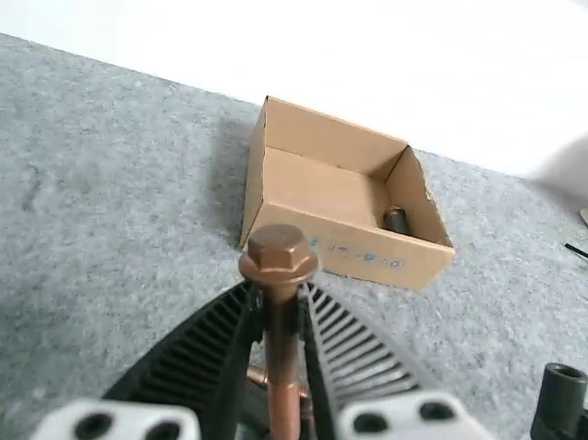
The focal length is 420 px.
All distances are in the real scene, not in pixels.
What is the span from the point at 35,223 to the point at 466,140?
47.2 centimetres

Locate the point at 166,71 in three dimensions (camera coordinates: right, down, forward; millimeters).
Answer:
(-131, -152, 429)

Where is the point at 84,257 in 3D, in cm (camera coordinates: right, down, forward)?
(-12.7, 2.3, 25.4)

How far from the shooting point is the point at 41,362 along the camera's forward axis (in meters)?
0.204

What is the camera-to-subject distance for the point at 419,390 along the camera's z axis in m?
0.076

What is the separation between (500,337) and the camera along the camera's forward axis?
0.331 m

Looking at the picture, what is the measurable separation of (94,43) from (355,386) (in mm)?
432

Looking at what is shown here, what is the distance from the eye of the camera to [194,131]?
1.267 ft

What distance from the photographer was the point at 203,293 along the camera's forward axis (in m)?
0.264

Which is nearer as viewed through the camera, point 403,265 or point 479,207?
point 403,265

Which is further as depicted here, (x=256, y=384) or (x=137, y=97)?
(x=137, y=97)

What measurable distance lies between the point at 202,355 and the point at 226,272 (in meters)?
0.195

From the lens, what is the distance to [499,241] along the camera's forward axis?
43.5 cm

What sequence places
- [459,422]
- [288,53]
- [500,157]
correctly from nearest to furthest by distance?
[459,422]
[288,53]
[500,157]

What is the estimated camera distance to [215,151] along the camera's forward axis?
0.375 m

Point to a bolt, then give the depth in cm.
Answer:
(279, 258), 11.1 cm

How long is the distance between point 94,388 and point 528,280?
379mm

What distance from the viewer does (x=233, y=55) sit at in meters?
0.425
